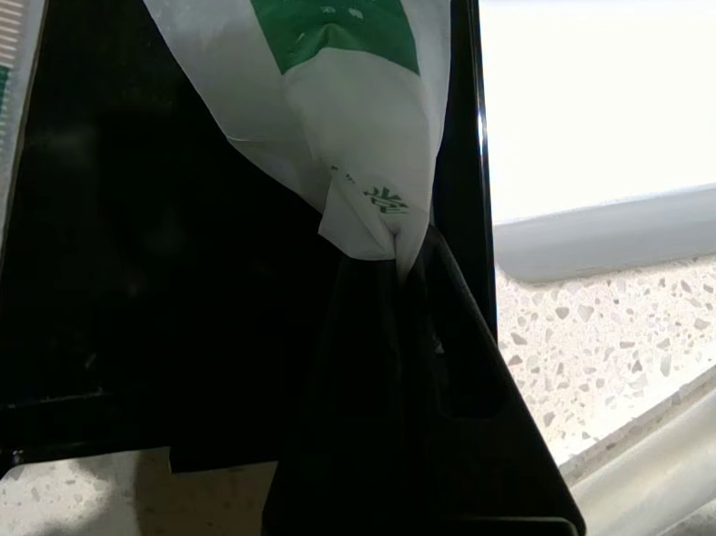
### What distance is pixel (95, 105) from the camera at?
15.9cm

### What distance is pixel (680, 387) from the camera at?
19.5cm

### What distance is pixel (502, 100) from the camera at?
31.5cm

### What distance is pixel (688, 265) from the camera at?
19.2cm

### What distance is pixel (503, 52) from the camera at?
31.6cm

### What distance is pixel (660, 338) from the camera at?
19.3cm

